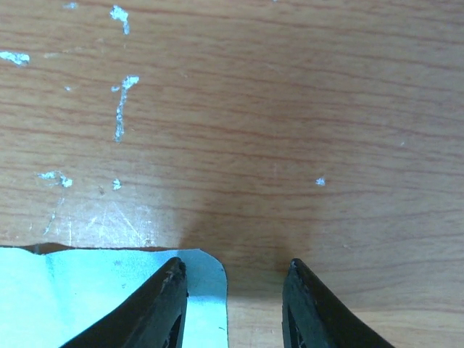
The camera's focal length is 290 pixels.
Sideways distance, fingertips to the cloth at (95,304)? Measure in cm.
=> 5.1 cm left, approximately.
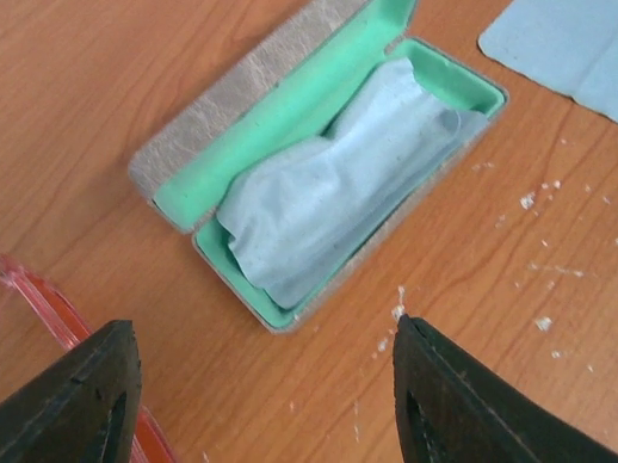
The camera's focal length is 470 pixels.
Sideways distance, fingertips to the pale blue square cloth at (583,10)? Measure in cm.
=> 18.0 cm right, approximately.
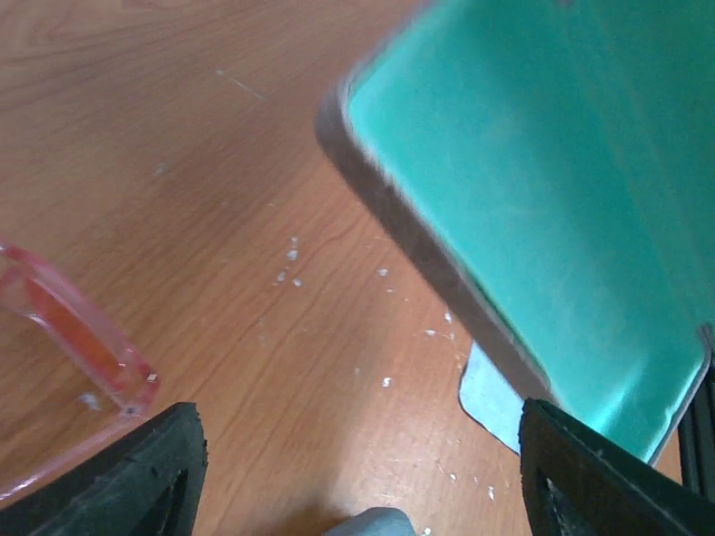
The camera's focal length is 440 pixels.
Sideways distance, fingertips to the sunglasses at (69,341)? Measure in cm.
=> 11.2 cm left, approximately.
